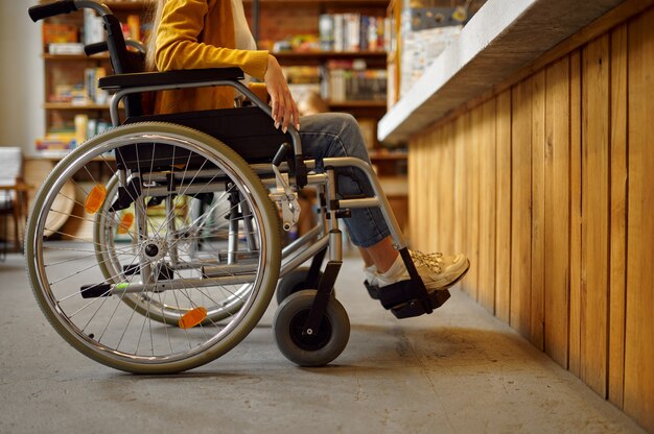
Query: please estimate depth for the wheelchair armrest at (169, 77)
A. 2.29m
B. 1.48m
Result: A
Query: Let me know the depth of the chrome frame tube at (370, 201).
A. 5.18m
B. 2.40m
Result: B
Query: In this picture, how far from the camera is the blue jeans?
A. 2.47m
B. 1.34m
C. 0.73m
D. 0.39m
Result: A
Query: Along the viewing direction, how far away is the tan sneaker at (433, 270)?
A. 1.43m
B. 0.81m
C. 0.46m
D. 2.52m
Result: D
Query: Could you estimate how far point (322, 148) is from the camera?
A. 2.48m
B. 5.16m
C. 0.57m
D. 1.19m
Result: A
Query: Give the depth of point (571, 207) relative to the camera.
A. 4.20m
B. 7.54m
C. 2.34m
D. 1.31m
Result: C
